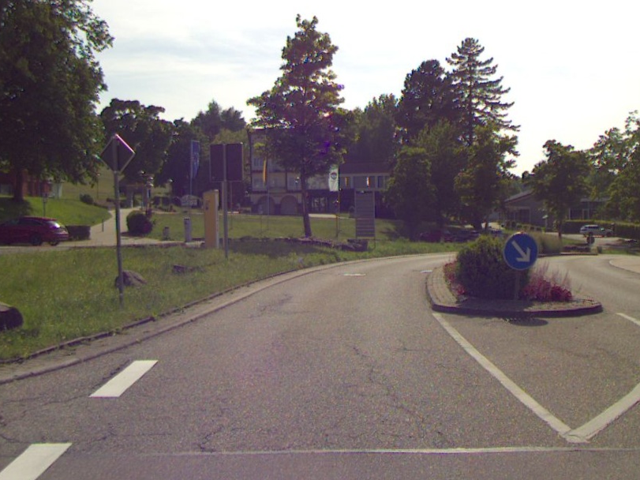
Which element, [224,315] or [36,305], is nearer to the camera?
[36,305]

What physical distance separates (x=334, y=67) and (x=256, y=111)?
4.45 meters

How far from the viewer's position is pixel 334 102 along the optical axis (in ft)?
121

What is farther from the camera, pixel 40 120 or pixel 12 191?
pixel 12 191

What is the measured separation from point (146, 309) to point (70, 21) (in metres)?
42.4

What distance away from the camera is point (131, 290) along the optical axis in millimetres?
11721

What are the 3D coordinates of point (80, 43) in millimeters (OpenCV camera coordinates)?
(-14747, -11641, 47108)

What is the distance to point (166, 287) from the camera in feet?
41.4

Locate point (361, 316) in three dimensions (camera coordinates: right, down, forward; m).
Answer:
(0.58, 1.03, 11.11)

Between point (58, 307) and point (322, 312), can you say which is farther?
point (322, 312)

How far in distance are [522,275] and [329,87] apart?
21.8 metres

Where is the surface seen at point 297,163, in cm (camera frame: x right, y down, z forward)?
(-105, -345, 3589)

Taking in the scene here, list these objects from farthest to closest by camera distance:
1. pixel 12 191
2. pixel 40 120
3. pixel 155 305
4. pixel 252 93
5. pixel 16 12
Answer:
pixel 12 191 > pixel 40 120 > pixel 16 12 > pixel 252 93 > pixel 155 305

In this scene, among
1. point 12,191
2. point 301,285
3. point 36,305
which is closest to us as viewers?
point 36,305

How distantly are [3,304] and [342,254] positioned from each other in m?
20.0

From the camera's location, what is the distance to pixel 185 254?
1903 cm

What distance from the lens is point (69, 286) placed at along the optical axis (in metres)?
10.8

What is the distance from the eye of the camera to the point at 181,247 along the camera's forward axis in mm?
19964

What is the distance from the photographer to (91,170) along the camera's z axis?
47150 millimetres

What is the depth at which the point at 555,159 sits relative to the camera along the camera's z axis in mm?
69126

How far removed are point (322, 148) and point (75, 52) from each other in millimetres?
20846

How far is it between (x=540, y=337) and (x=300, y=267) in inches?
485

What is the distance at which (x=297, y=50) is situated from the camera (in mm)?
34533
